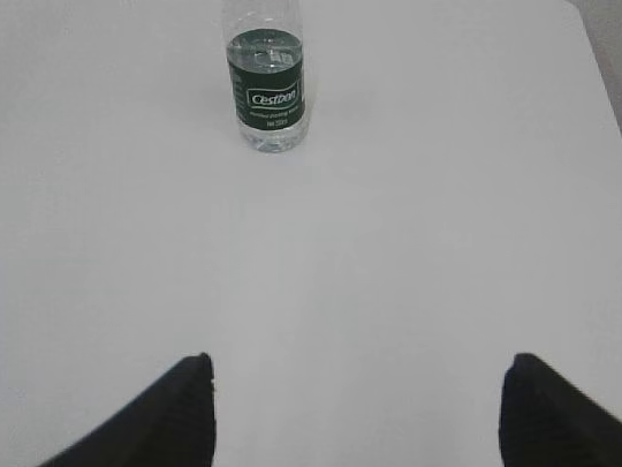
Does the end effector need a leftward or rightward shift to align with the bottle seen at (262,29)?
A: right B: left
B
In gripper-forward terms, how far away is the bottle seen at (262,29) from the tips?
A: 22.7 inches B: 7.6 inches C: 39.3 inches D: 13.1 inches
D
End effector frame, image vertical: up or down toward the bottle seen at (262,29)?
A: up B: down
A
